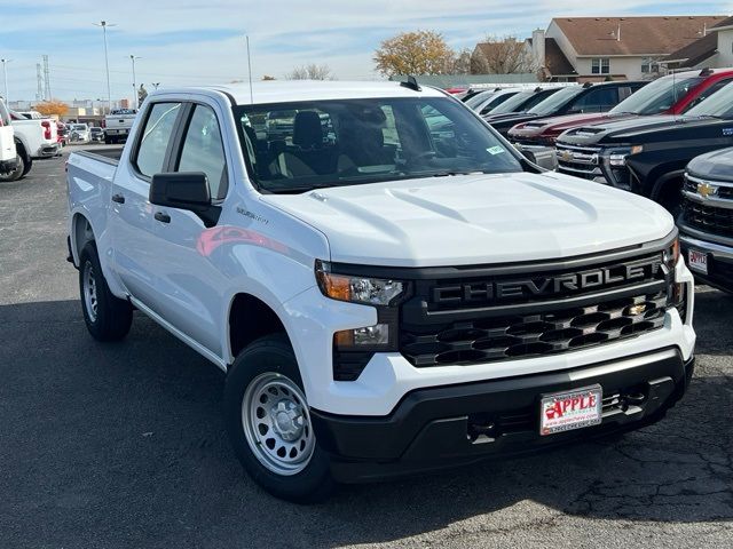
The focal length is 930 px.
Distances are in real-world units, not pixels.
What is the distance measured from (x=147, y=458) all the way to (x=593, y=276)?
2.54 m

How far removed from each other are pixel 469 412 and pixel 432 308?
43 cm

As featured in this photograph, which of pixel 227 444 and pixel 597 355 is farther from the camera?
pixel 227 444

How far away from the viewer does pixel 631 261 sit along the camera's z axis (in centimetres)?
400

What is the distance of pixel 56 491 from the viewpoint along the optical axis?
4523 mm

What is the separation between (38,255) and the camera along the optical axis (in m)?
11.5

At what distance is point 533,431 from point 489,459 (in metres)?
0.21

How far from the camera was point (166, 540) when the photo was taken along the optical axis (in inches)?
157

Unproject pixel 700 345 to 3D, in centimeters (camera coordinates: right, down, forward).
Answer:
(236, 51, 659)

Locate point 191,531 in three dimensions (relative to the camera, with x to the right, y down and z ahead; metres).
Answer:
(-0.76, 1.12, 4.05)

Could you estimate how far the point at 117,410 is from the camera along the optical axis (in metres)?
5.71

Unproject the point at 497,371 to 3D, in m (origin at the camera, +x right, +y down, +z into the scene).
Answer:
(0.52, 0.38, 3.69)

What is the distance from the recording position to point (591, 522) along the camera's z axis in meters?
4.01

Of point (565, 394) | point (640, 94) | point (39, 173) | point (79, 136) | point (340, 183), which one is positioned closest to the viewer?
point (565, 394)

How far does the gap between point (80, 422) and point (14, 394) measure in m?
0.85

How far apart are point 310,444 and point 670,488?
1.68m

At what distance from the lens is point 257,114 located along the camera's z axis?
5.08 m

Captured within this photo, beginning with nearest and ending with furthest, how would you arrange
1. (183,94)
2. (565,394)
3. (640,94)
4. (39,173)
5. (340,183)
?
(565,394) → (340,183) → (183,94) → (640,94) → (39,173)

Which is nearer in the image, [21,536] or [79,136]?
[21,536]

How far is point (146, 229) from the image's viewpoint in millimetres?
5664

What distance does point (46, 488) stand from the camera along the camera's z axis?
4555 millimetres

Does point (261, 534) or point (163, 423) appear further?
point (163, 423)

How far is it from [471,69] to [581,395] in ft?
255
